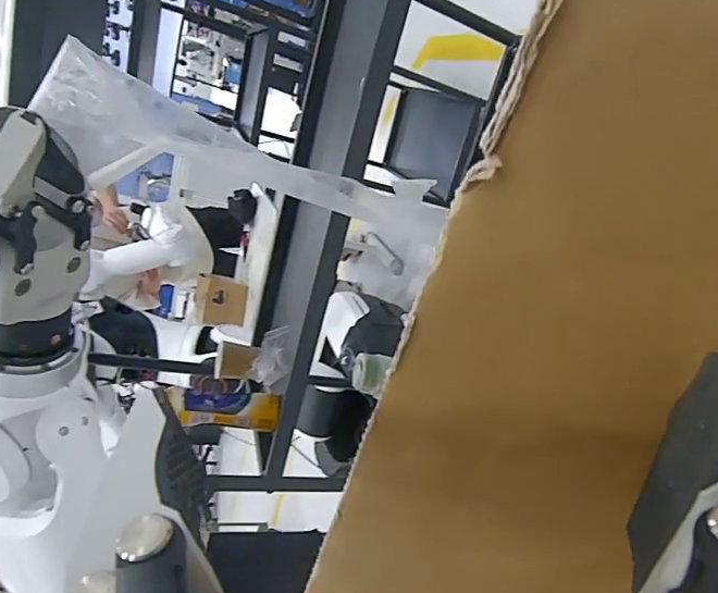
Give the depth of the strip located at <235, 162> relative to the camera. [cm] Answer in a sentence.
The strip located at <235, 162> sits 30 centimetres from the camera.
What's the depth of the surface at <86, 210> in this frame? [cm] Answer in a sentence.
The estimated depth of the surface at <86, 210> from the camera is 35 centimetres.
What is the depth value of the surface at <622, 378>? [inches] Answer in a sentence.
Relative to the camera, the surface at <622, 378> sits at a depth of 4 inches.
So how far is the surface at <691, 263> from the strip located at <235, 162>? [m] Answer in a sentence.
In the real scene, the surface at <691, 263> and the strip located at <235, 162> are separated by 0.24 metres, point to point.
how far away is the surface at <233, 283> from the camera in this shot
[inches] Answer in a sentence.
From where the picture was taken, the surface at <233, 283> is about 69 inches away.
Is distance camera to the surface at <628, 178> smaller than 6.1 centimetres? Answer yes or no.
no
